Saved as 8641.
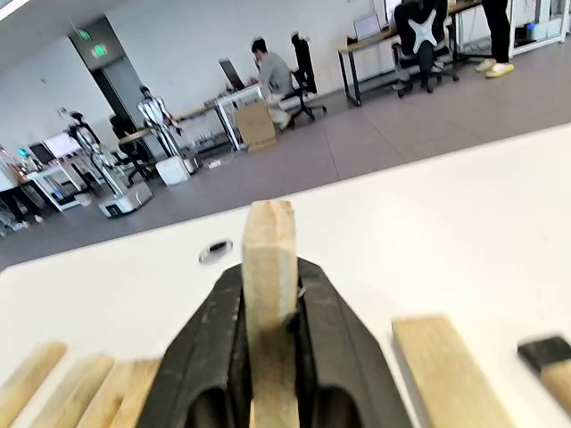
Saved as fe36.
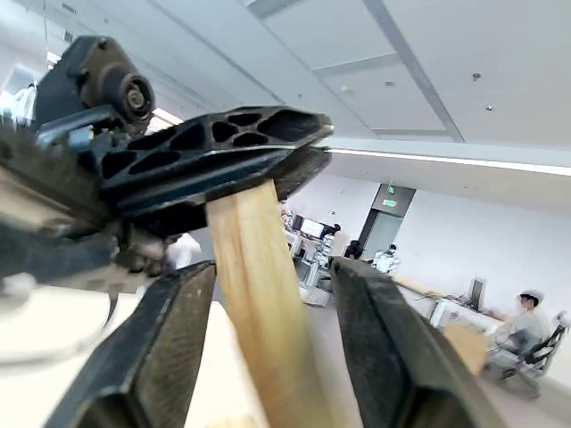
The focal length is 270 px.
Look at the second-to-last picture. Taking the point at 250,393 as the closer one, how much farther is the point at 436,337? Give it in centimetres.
Roughly 10.8 cm.

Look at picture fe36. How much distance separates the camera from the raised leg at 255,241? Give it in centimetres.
The camera is 9.2 cm from the raised leg at 255,241.

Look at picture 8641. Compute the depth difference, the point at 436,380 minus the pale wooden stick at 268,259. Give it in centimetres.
It's 9.2 cm farther away.

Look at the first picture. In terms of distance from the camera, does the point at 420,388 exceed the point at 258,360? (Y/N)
Y

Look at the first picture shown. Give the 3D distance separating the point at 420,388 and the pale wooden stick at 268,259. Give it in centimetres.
Looks like 14.7 cm.

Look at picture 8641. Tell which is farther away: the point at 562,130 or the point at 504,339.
It would be the point at 562,130.

